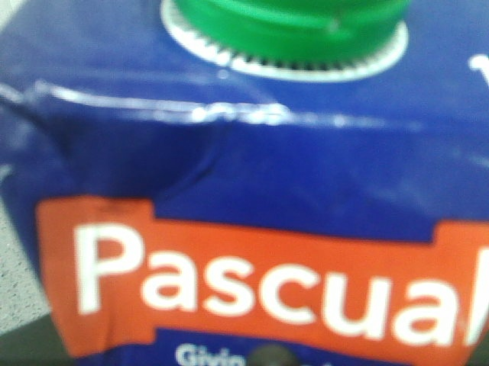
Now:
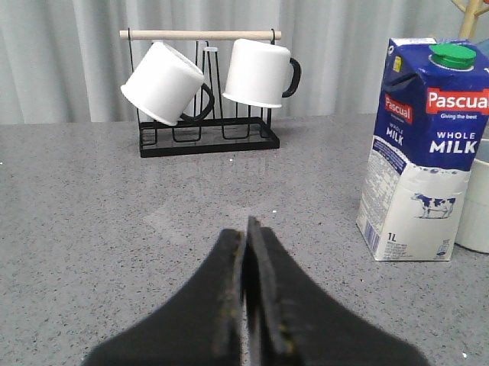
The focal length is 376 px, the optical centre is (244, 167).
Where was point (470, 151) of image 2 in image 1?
out of view
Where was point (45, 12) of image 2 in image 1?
out of view
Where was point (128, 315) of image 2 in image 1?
out of view
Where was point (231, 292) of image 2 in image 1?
on the gripper
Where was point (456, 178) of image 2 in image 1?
out of view
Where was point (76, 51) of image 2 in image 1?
out of view
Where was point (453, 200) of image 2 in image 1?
out of view
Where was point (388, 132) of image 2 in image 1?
out of view
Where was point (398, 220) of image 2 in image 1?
out of view
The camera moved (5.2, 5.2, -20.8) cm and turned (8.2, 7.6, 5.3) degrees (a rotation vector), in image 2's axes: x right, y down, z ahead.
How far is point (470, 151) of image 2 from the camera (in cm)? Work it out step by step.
In image 1: out of view, so can't triangulate
Estimated depth ~ 29.9 cm
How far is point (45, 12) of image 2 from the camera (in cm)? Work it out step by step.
In image 1: out of view, so can't triangulate
Estimated depth ~ 61.4 cm
